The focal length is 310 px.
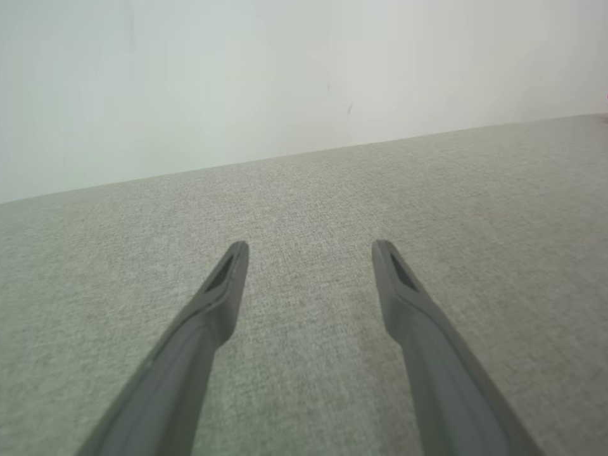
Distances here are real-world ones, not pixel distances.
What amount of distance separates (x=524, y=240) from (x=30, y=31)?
1.685 feet

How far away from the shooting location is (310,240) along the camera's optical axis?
162 millimetres

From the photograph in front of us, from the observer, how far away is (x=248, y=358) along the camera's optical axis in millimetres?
107

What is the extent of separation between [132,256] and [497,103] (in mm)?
638

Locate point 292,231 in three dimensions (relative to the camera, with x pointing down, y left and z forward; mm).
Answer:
(2, 6, 170)

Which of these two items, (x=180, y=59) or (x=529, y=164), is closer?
(x=529, y=164)

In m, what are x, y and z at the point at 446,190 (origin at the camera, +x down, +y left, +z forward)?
(-0.025, -0.094, 0.204)

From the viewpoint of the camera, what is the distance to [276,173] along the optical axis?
253mm

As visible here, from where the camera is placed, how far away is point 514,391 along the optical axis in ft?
0.31

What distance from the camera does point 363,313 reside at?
12.1cm

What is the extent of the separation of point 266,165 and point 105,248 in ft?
0.48

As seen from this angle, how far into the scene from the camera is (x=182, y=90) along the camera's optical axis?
412 mm

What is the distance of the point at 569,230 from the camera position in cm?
16.1

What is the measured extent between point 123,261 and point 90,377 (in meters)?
0.07

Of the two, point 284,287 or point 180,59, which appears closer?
point 284,287

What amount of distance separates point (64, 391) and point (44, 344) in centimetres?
2.8

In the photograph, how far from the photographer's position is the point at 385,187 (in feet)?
0.70

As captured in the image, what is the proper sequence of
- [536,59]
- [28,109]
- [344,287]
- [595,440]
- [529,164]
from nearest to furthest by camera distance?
1. [595,440]
2. [344,287]
3. [529,164]
4. [28,109]
5. [536,59]

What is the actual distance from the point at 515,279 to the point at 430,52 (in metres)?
0.46

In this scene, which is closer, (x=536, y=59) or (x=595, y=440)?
(x=595, y=440)

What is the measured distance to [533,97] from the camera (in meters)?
0.57

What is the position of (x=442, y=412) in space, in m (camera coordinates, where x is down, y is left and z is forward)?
(0.036, -0.027, 0.058)

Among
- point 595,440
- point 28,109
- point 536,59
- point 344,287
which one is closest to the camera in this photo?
point 595,440
